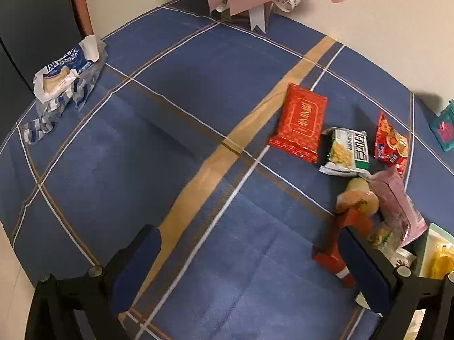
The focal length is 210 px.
required jaw opening for the red packet at pixel (300,123) = 5.4cm
